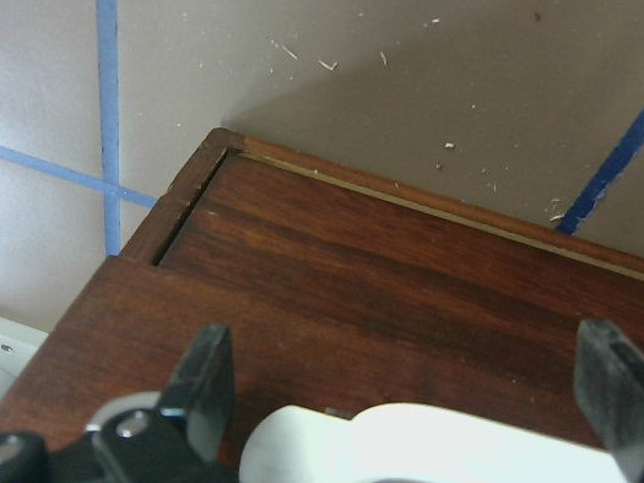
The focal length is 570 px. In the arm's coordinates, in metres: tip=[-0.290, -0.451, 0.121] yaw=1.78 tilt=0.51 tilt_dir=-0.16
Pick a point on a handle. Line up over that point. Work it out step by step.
Handle: pixel (426, 448)
Spot straight below the gripper: (444, 103)
Gap right in the picture: about 0.010 m (as if seen from straight overhead; perspective puts the point's pixel left of the landing spot)
Gap up in the picture: about -0.043 m
Picture right, in the arm's axes = (cos(yaw), sin(yaw)) = (cos(1.78), sin(1.78)) = (-0.208, 0.978)
Picture up, in the arm's axes = (-sin(yaw), cos(yaw)) = (-0.978, -0.208)
Move = gap right * picture right + gap up * picture up = 0.010 * (-0.208, 0.978) + (-0.043) * (-0.978, -0.208) = (0.040, 0.019) m
New position = tip + move = (-0.290, -0.451) + (0.040, 0.019) = (-0.250, -0.432) m
Distance to move = sqrt(0.040^2 + 0.019^2) = 0.044 m
Lined up to begin with (within 0.02 m)? 0.044 >= 0.02, so no
